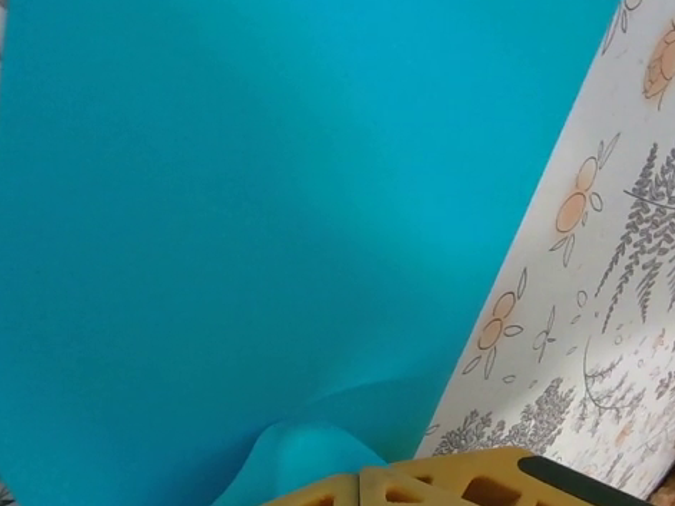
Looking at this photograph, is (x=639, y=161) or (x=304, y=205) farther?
(x=639, y=161)

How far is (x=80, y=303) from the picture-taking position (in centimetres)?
6.7

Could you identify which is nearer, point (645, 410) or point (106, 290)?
point (106, 290)

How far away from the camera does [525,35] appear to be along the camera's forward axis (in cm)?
10.2

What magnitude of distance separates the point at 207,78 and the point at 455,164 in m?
0.05

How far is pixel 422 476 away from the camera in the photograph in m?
0.11

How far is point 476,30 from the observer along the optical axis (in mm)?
94

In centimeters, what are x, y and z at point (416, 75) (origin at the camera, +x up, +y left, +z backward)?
(2.7, -1.2, -8.8)

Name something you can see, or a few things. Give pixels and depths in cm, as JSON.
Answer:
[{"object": "paper", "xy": [284, 159], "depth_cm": 7.9}]

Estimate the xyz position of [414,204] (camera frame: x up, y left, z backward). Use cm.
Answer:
(0.8, -1.4, -10.0)

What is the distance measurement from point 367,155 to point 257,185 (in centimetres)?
2.0

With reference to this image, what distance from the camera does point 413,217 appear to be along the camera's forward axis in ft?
0.33

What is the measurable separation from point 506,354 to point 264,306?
9.0 centimetres

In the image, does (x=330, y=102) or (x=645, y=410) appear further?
(x=645, y=410)

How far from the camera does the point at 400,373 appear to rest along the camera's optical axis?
11.9 cm

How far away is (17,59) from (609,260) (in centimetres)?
16.8

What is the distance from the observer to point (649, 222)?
0.18 metres

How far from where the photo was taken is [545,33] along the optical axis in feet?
0.35
